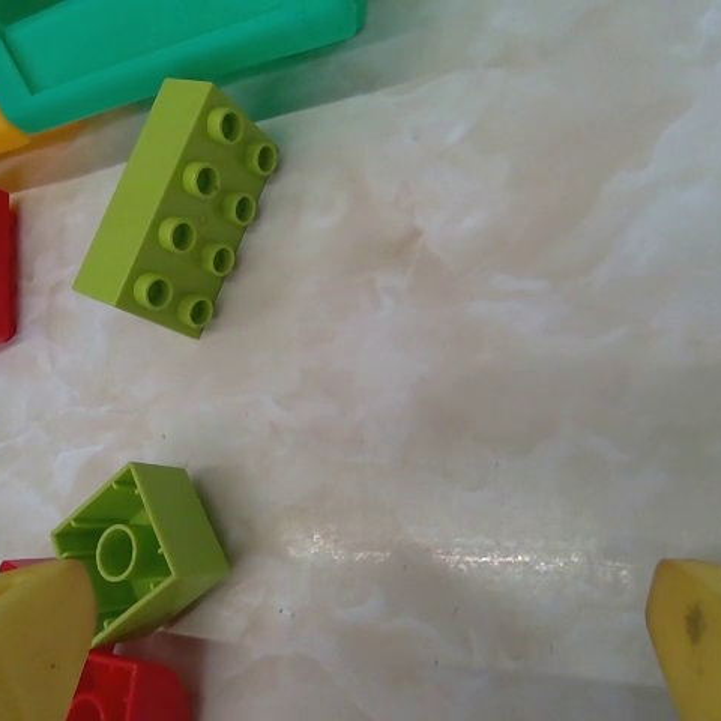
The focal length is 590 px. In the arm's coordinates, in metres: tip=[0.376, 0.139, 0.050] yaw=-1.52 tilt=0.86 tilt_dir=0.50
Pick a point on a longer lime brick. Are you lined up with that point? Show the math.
Longer lime brick: at (159, 262)
Going straight down, the gripper lands at: (453, 579)
Offset right in the picture ≈ -0.067 m
Offset up in the picture ≈ 0.079 m
Picture right, in the arm's axes = (cos(yaw), sin(yaw)) = (cos(-1.52), sin(-1.52)) = (0.051, -0.999)
Picture up, in the arm's axes = (-sin(yaw), cos(yaw)) = (0.999, 0.051)
Move = offset right * picture right + offset up * picture up = -0.067 * (0.051, -0.999) + 0.079 * (0.999, 0.051) = (0.076, 0.071) m
Goal = tip + move = (0.376, 0.139) + (0.076, 0.071) = (0.452, 0.210) m
Distance to move = sqrt(0.076^2 + 0.071^2) = 0.104 m
Lined up (within 0.02 m)? 0.104 >= 0.02, so no
